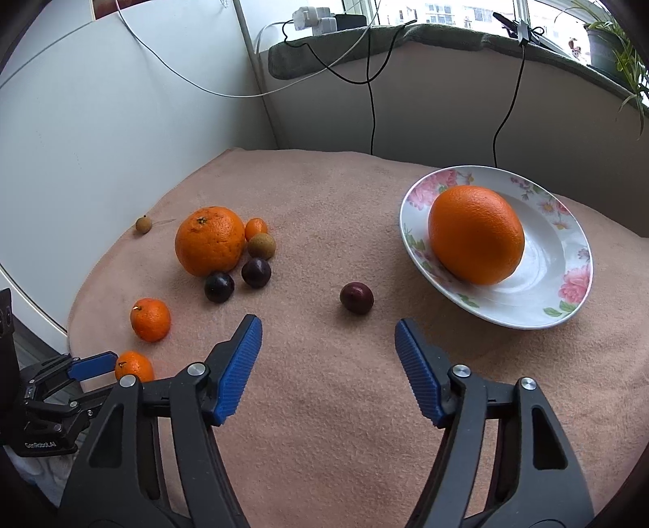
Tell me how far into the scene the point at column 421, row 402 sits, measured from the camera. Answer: approximately 73 millimeters
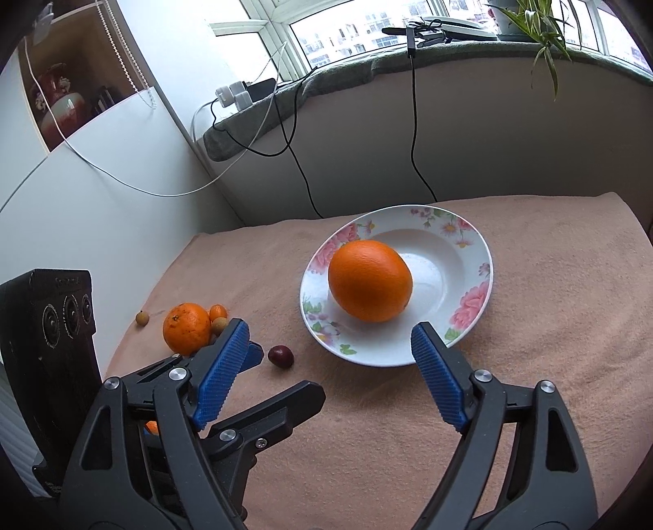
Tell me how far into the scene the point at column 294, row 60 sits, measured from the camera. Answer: approximately 903 millimeters
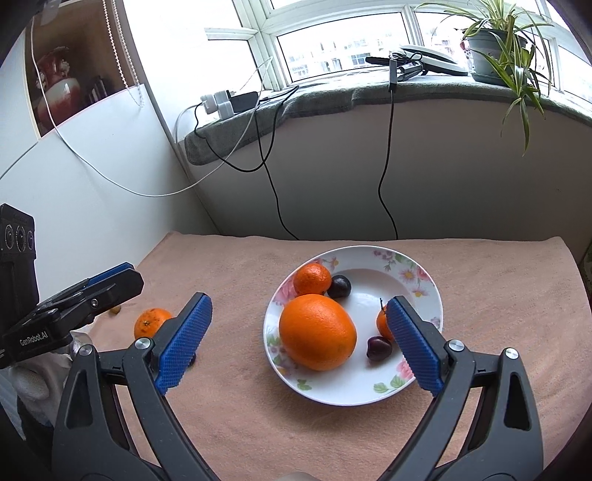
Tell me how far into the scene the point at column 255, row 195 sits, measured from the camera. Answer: approximately 519 millimeters
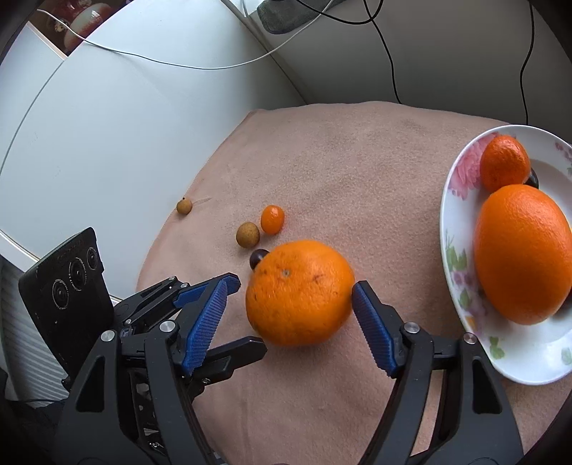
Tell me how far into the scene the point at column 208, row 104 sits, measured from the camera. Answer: approximately 361 millimeters
